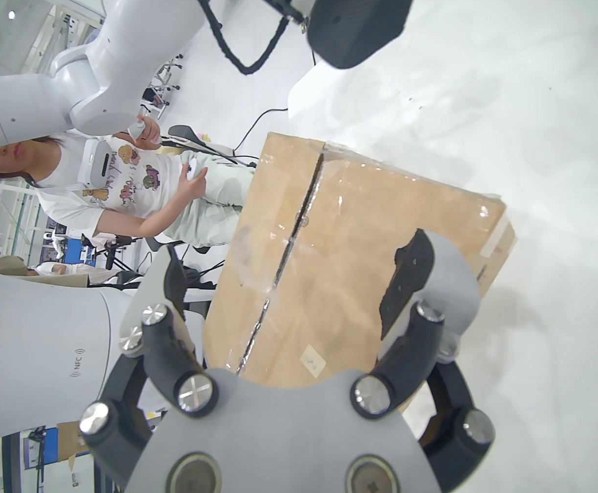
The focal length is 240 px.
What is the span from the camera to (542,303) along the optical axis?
199 mm

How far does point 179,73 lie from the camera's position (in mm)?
3201

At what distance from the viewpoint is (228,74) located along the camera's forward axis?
207.2 cm

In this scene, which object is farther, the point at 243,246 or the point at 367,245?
the point at 243,246

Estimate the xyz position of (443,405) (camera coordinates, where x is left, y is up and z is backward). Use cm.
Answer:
(-4.5, -5.0, -7.2)

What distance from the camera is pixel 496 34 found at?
22.5cm

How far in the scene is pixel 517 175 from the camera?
21.4 cm

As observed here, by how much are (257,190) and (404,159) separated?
0.192 meters

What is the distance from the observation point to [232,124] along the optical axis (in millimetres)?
1886

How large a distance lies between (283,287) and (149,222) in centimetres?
80.5

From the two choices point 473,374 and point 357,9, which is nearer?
point 357,9

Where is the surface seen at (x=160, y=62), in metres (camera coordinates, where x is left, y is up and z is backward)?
(0.169, 0.224, -0.253)

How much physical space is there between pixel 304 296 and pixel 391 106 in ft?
0.957

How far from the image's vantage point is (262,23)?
1773mm

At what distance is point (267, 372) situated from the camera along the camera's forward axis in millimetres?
226

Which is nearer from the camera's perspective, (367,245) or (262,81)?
(367,245)

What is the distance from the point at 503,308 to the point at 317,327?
0.615 ft

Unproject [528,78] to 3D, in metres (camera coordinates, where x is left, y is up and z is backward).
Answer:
(-0.234, 0.169, -0.205)

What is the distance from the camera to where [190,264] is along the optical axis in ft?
7.002

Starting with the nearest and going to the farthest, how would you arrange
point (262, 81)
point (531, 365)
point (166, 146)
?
point (531, 365), point (166, 146), point (262, 81)

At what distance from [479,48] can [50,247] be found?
514.2 cm

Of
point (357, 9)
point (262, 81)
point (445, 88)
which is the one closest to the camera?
point (357, 9)

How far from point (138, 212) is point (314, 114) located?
773mm
